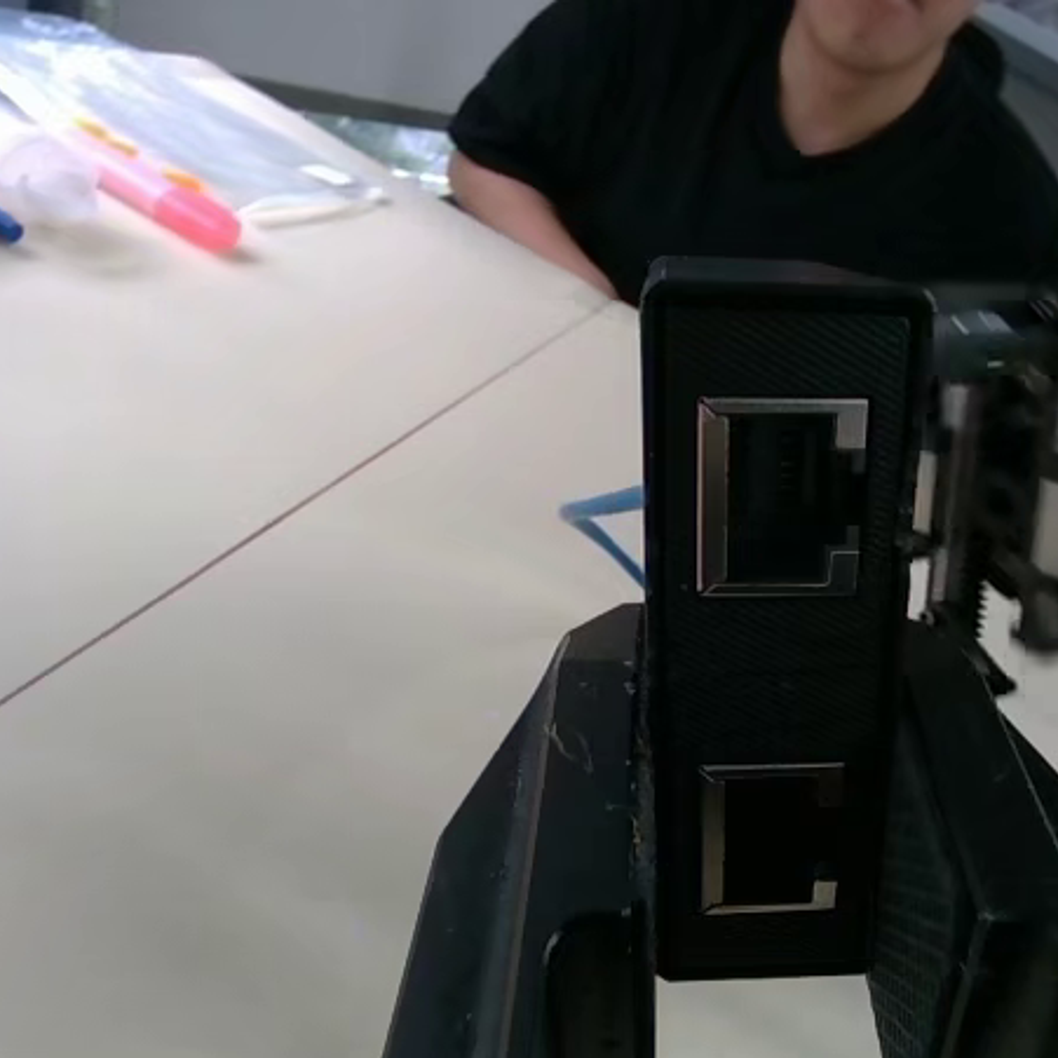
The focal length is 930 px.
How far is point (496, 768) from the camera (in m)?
0.071
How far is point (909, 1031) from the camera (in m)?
0.068
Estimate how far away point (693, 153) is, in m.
0.749
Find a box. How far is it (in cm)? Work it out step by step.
Pixel: (784, 634)
Endpoints: (646, 620), (904, 620)
Size in pixels = 904 − 646 = 258 px
Actual size ≈ 2.0 cm
Depth = focal length × actual size ÷ size in pixels = 930 × 2.0 ÷ 258 = 7.2 cm
